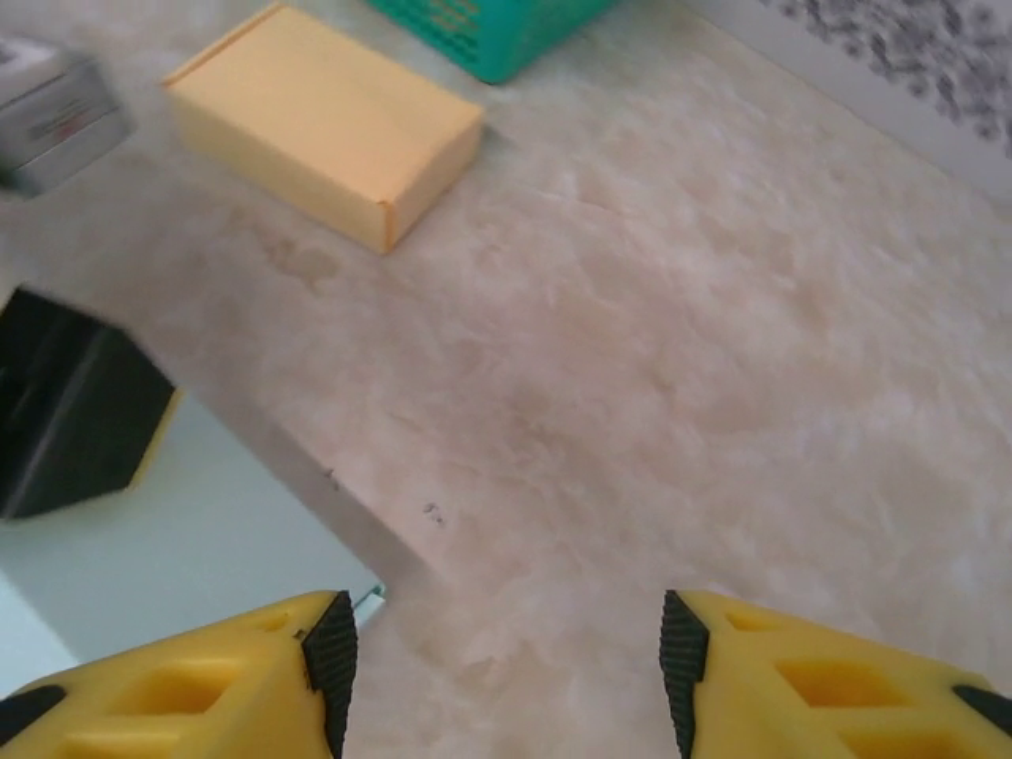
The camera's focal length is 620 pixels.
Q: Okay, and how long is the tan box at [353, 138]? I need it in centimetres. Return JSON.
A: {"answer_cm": 16.0}
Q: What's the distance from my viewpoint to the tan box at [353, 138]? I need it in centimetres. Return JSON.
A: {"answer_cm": 34.8}
